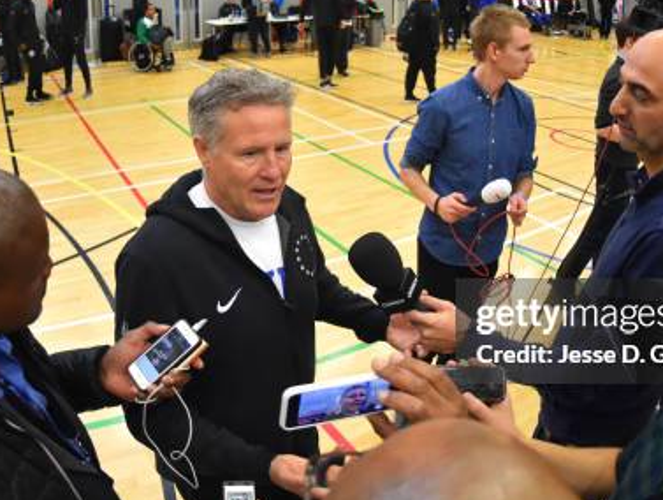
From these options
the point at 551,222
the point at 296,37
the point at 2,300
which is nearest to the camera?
the point at 2,300

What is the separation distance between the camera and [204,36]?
1993cm

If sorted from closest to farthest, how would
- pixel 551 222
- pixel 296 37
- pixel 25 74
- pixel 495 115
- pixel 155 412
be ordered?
pixel 155 412 → pixel 495 115 → pixel 551 222 → pixel 25 74 → pixel 296 37

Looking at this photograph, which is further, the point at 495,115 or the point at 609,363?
the point at 495,115

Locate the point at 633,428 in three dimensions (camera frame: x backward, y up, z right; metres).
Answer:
(-2.63, -0.58, 0.98)

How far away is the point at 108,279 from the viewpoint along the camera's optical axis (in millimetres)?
6979

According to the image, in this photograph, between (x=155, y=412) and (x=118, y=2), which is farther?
(x=118, y=2)

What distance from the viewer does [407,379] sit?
1755 mm

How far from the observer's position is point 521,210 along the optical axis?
4071mm

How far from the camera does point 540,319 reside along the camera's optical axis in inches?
119

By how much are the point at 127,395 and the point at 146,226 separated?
0.49m

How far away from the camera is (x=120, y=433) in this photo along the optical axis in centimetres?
486

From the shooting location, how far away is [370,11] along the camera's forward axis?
67.1 feet

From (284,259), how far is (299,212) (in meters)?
0.24

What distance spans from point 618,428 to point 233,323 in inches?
50.1

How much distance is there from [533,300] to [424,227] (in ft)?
3.43

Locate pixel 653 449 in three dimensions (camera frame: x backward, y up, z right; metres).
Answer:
(-1.76, -0.43, 0.70)

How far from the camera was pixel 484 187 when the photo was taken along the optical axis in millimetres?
4143

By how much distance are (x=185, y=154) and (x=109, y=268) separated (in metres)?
4.07

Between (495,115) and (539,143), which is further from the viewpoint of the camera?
(539,143)

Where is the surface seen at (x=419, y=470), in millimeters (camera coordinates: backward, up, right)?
(-878, -235, 94)

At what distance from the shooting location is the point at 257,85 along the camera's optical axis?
2440 millimetres

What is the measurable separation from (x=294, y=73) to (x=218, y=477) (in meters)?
14.9
